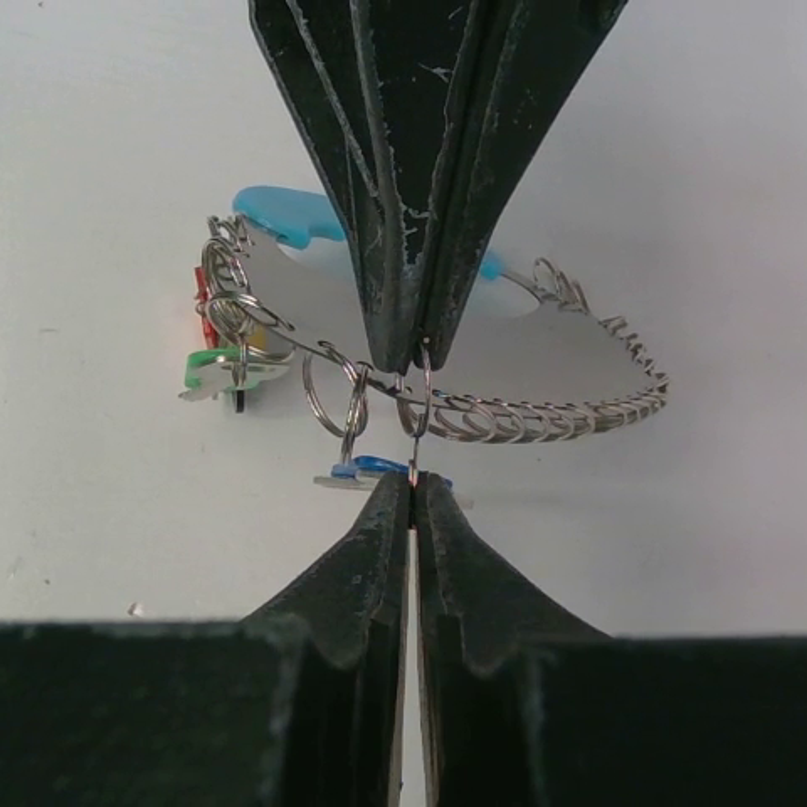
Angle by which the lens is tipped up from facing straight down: 20 deg
